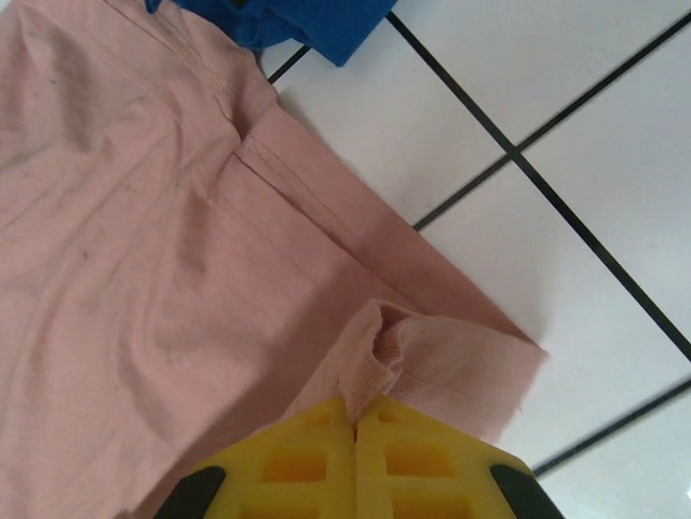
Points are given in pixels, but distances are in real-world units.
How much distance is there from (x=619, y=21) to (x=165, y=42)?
0.206m

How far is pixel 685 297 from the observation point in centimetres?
14.4

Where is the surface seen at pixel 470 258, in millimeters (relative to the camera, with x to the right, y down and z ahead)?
(49, -2, 167)

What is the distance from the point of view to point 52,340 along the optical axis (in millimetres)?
232

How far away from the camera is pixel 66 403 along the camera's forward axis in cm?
22.5

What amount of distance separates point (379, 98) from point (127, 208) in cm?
14.1

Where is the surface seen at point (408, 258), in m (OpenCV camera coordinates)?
(0.026, -0.002, 0.174)

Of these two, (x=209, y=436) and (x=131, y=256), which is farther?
(x=131, y=256)

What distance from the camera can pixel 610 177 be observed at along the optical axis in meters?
0.154

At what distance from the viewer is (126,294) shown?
8.60 inches

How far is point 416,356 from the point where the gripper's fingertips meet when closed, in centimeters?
6.4

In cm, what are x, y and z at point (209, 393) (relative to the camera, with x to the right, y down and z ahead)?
(-6.3, 6.0, 19.8)

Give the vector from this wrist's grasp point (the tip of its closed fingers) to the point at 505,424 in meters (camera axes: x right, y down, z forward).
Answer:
(0.058, 0.025, 0.065)

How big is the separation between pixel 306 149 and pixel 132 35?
5.07 inches

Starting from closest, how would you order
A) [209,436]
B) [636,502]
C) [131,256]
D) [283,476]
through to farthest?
[283,476]
[636,502]
[209,436]
[131,256]

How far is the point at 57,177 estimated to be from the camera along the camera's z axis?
24.0 cm

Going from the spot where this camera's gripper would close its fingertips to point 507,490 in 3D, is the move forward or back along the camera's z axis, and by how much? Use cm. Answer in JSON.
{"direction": "back", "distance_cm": 3.6}

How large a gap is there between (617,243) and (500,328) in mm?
51

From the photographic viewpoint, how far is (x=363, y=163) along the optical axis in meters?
0.184

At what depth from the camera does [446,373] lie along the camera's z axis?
0.511 ft

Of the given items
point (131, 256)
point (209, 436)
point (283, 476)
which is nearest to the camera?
point (283, 476)

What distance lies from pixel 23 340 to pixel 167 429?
4.35 inches

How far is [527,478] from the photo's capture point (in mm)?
59

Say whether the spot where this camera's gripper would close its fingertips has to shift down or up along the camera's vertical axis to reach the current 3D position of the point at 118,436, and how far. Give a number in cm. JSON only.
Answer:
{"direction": "down", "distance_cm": 5.2}

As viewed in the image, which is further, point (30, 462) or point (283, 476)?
point (30, 462)

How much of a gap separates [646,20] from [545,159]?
2.35 inches

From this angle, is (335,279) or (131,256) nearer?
(335,279)
